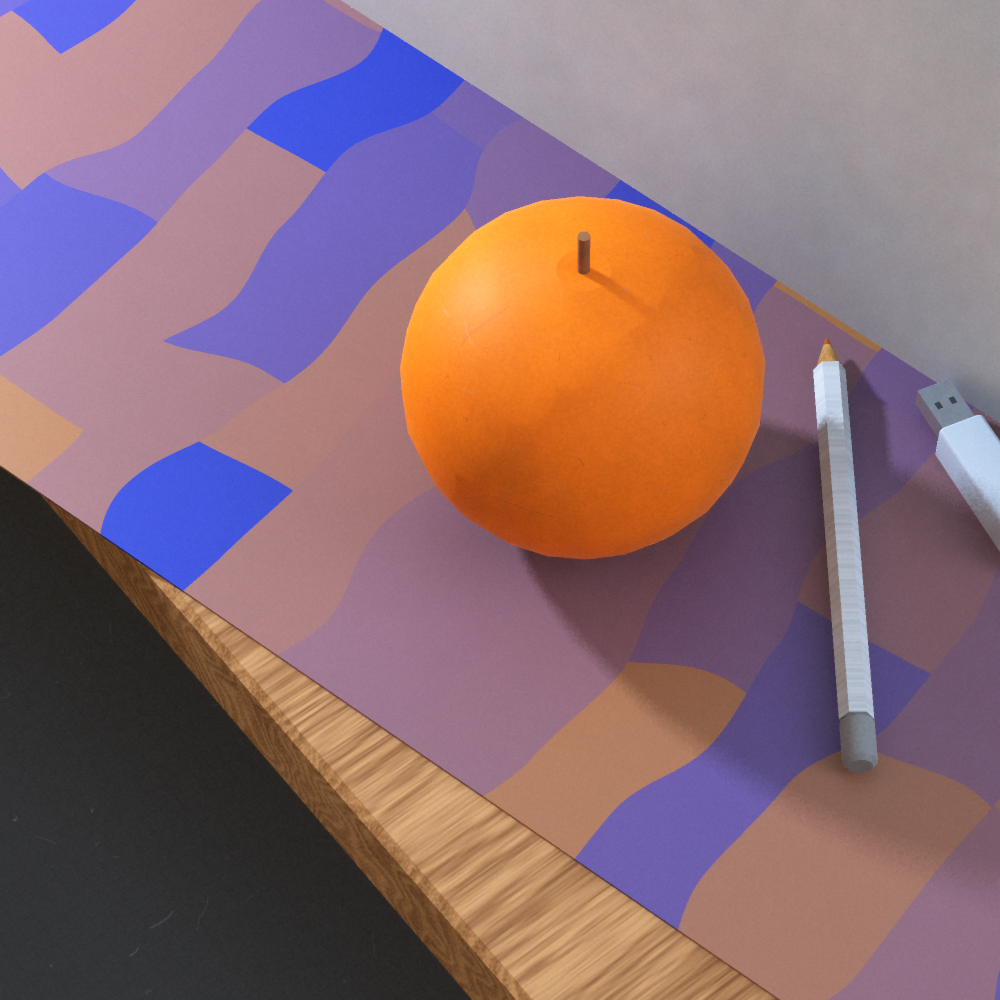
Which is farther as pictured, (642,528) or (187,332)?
(187,332)

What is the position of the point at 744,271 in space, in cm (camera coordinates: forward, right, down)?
(62.8, 5.7, -5.3)

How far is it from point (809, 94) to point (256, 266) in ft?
0.456

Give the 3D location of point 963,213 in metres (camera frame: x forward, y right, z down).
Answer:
(0.563, 0.096, -0.059)

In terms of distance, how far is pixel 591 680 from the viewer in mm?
565

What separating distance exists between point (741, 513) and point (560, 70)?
4.66 inches

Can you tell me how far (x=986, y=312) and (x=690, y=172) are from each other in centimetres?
8.2

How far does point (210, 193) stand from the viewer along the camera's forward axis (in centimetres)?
64.5

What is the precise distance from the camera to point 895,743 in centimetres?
55.5

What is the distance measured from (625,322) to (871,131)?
75mm

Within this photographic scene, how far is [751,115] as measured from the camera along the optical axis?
1.944ft

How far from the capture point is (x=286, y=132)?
0.656 metres

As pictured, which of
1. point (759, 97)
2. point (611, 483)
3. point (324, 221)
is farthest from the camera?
point (324, 221)

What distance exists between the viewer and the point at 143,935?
4.793 feet

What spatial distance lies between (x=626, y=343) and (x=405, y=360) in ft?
0.170

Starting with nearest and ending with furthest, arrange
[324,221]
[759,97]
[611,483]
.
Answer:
1. [611,483]
2. [759,97]
3. [324,221]

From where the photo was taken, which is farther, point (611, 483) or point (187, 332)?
point (187, 332)

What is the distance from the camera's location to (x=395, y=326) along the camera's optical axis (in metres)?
0.621

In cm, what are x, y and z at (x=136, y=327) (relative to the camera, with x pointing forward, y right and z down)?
(62.2, -8.3, -3.9)

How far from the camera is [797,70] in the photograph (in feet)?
1.873

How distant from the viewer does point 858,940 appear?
530 mm

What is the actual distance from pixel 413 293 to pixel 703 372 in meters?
0.110
